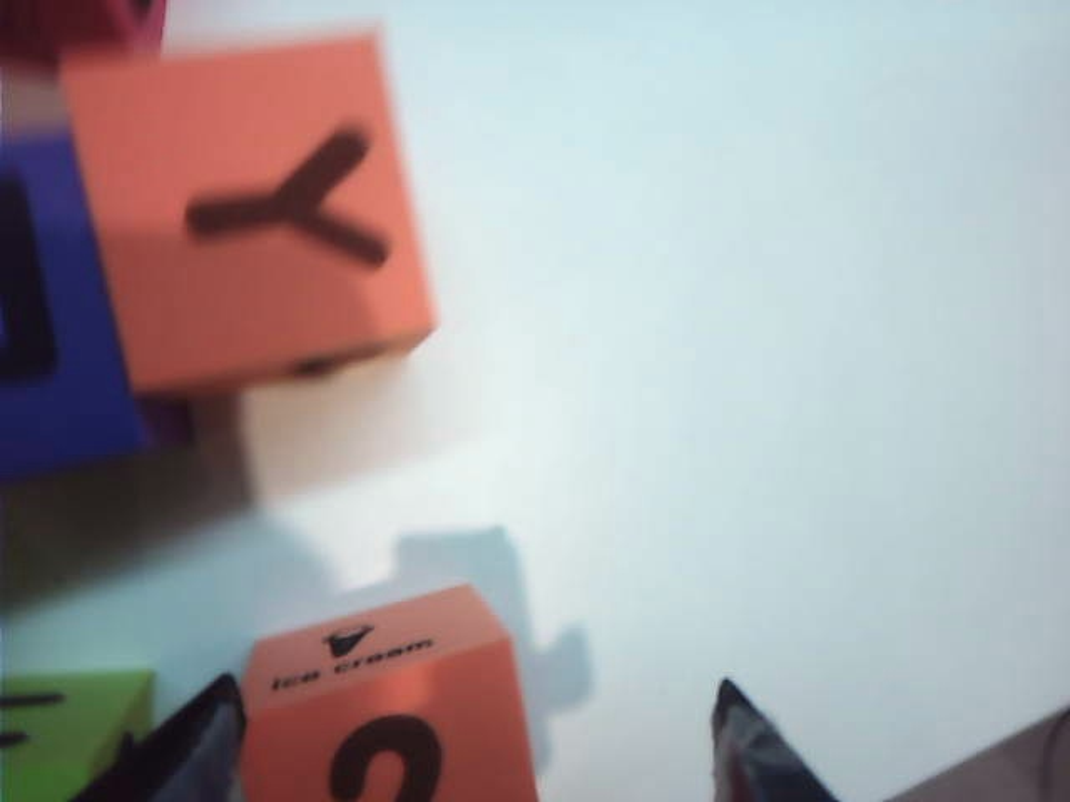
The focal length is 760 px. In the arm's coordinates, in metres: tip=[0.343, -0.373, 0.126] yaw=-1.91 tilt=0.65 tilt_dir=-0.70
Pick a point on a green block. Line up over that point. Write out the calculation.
Green block: pixel (76, 734)
Going straight down, the gripper lands at: (430, 628)
Offset right in the picture ≈ -0.059 m
Offset up in the picture ≈ -0.018 m
Picture right, in the arm's axes = (cos(yaw), sin(yaw)) = (cos(-1.91), sin(-1.91)) = (-0.333, -0.943)
Picture up, in the arm's axes = (-sin(yaw), cos(yaw)) = (0.943, -0.333)
Move = offset right × picture right + offset up × picture up = -0.059 × (-0.333, -0.943) + (-0.018) × (0.943, -0.333) = (0.003, 0.062) m
New position = tip + move = (0.343, -0.373) + (0.003, 0.062) = (0.346, -0.311) m
Distance to move = √(0.003² + 0.062²) = 0.062 m
Lined up before moving (within 0.02 m)? 0.062 ≥ 0.02, so no
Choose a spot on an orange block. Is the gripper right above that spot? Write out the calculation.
Orange block: pixel (254, 221)
Going straight down, the gripper lands at: (430, 628)
Offset right in the picture ≈ -0.032 m
Offset up in the picture ≈ 0.068 m
Picture right, in the arm's axes = (cos(yaw), sin(yaw)) = (cos(-1.91), sin(-1.91)) = (-0.333, -0.943)
Picture up, in the arm's axes = (-sin(yaw), cos(yaw)) = (0.943, -0.333)
Move = offset right × picture right + offset up × picture up = -0.032 × (-0.333, -0.943) + 0.068 × (0.943, -0.333) = (0.075, 0.008) m
New position = tip + move = (0.343, -0.373) + (0.075, 0.008) = (0.418, -0.365) m
Distance to move = √(0.075² + 0.008²) = 0.075 m
Lined up (within 0.02 m)? 0.075 ≥ 0.02, so no
